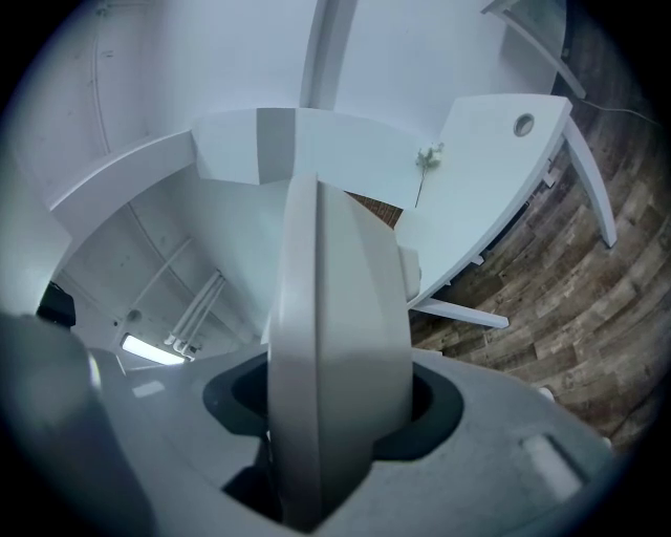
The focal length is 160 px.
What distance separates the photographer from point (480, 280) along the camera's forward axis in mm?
906

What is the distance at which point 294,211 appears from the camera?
3.03 inches

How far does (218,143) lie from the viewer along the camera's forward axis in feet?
1.990

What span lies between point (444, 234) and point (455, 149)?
0.327 m

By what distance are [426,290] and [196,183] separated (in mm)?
1876

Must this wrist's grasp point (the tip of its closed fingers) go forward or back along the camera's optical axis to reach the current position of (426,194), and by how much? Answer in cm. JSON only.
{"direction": "forward", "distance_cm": 49.9}

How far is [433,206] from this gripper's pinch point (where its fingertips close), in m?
0.631

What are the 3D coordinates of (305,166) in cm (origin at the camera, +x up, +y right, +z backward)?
(54.6, -16.2, -78.7)

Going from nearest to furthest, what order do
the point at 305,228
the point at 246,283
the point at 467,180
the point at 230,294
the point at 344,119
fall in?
the point at 305,228, the point at 467,180, the point at 344,119, the point at 246,283, the point at 230,294

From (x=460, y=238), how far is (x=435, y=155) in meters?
0.409

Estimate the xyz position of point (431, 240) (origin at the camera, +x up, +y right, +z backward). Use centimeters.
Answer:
(8.4, 34.0, -50.2)

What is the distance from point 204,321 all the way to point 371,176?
363.7 centimetres

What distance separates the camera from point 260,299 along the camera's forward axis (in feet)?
7.998

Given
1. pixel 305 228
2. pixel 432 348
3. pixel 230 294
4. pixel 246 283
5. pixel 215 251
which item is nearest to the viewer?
pixel 305 228

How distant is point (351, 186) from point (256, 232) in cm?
97.8

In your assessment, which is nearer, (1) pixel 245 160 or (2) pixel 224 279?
(1) pixel 245 160

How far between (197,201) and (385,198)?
1.744 m

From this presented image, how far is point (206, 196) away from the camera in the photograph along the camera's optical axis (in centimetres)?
116.9

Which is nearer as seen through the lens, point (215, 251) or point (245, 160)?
point (245, 160)

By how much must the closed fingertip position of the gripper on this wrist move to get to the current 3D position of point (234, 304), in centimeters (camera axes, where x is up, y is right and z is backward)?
(-85.4, -226.8, -306.6)

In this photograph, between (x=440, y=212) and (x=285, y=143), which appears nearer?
(x=440, y=212)

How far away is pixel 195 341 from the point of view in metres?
2.119

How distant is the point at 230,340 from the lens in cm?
350.9

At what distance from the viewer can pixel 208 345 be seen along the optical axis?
2.585 m

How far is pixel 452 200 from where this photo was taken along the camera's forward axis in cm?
41.1

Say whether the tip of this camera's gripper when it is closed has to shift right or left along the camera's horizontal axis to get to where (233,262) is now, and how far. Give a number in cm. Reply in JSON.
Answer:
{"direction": "left", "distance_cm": 131.0}

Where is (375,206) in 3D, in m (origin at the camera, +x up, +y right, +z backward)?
(0.419, 0.293, -1.072)
